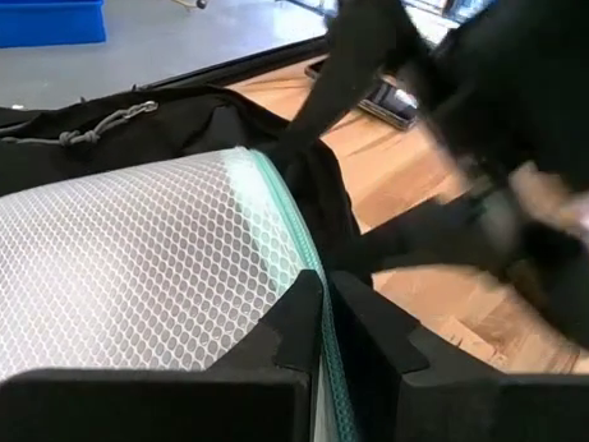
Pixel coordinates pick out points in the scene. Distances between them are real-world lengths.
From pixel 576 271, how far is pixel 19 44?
99.84 inches

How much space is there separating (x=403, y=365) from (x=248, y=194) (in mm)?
88

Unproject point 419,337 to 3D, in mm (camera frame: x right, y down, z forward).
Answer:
(21, 20, 70)

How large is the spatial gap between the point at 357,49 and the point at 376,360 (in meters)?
0.12

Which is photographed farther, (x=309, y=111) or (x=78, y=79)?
(x=78, y=79)

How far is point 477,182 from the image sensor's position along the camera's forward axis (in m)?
0.16

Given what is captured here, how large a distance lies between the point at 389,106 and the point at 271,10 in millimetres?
2738

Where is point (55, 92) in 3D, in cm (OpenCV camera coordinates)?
(-104.9, -56.3, 176.0)

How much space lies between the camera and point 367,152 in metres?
0.46

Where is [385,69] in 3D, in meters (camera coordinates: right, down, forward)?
(0.032, -0.054, 0.150)

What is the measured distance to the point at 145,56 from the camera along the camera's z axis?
6.935ft

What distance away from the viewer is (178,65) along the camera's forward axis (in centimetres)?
208.7

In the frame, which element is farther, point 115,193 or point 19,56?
point 19,56

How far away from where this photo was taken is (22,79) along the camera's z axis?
1786mm

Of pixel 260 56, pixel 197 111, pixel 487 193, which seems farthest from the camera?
pixel 260 56

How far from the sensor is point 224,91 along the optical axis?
388 mm

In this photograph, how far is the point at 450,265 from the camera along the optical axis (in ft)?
0.54

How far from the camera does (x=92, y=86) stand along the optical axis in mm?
1837

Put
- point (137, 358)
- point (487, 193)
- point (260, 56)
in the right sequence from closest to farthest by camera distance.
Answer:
point (137, 358) → point (487, 193) → point (260, 56)

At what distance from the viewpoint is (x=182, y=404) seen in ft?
0.11

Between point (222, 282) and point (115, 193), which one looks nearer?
point (222, 282)

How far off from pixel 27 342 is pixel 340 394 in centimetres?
11.0

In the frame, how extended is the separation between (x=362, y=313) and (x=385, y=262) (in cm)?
9.9
